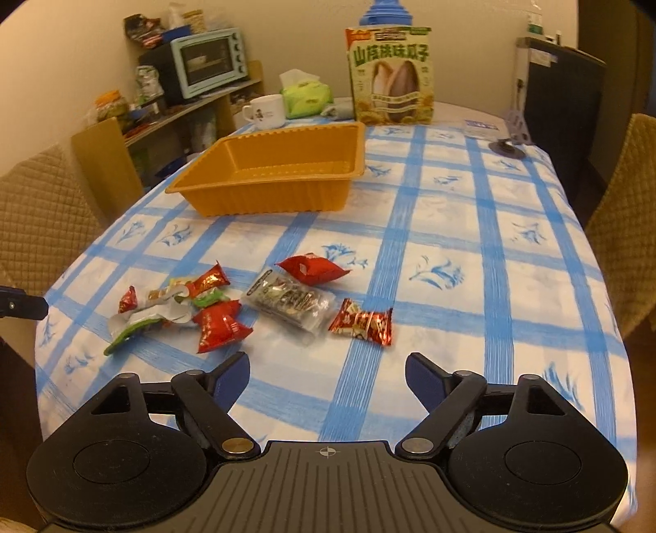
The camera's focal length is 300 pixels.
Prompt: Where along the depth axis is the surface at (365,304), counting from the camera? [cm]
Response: 28.8 cm

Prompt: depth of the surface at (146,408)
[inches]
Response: 2.6 in

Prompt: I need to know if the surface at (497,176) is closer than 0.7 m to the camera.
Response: yes

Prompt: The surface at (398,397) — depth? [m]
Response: 0.222 m

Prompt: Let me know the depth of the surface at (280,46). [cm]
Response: 117.0 cm

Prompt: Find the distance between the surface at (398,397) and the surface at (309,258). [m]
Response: 0.152 m

